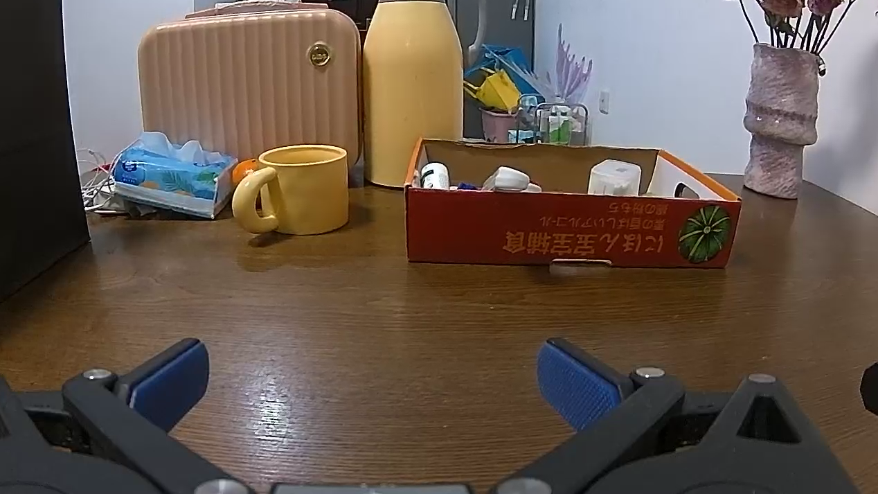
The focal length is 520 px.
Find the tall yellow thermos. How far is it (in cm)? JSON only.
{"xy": [410, 73], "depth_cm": 64.9}
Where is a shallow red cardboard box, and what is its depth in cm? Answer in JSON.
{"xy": [569, 236], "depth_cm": 43.9}
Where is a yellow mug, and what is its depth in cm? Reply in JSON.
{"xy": [298, 192], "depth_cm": 52.2}
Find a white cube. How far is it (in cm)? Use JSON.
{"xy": [617, 177], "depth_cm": 44.4}
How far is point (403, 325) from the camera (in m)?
0.369
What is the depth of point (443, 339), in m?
0.350
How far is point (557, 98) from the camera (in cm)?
253.7
